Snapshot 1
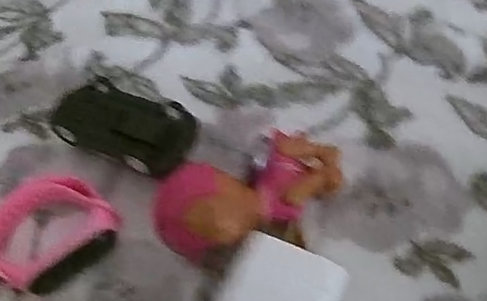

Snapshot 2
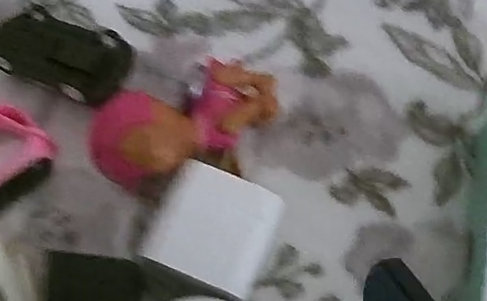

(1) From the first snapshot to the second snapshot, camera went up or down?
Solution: Down
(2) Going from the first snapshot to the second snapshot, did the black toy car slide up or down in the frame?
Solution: Up
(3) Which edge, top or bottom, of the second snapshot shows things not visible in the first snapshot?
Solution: Bottom
